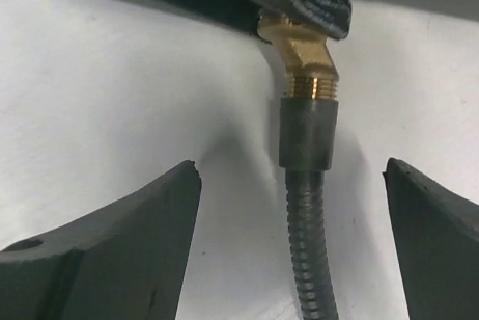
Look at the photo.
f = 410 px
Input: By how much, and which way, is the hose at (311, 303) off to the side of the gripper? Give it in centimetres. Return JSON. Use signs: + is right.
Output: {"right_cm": 0.6}
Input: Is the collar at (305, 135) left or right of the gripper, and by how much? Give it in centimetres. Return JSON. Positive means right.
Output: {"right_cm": 0.4}
